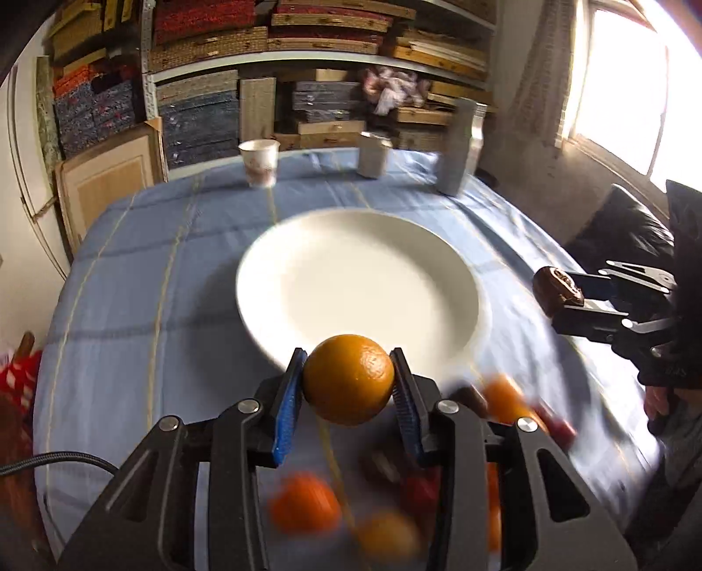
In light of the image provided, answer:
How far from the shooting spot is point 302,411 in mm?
206

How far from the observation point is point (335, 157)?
58.4 centimetres

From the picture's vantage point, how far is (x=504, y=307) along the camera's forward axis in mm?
304

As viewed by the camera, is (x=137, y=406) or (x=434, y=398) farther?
(x=137, y=406)

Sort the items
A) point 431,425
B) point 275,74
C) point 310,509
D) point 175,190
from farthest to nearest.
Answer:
point 275,74 > point 175,190 > point 310,509 > point 431,425

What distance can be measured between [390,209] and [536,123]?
1.393 metres

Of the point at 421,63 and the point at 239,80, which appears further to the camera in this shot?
the point at 421,63

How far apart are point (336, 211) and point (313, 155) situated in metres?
0.321

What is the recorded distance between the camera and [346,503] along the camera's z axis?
0.154 meters

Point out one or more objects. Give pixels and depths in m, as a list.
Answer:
- tablecloth (132, 272): 0.290 m

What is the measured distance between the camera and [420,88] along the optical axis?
1.104 meters

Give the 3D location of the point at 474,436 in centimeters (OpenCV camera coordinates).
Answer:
(3.5, 4.0, 5.9)

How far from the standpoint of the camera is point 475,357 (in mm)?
253

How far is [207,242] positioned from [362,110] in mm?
1233

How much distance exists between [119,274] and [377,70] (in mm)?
1464

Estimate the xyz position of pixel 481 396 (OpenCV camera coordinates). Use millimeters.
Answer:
(110, 88, 189)

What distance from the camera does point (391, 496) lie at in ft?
0.522

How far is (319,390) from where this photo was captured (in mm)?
91
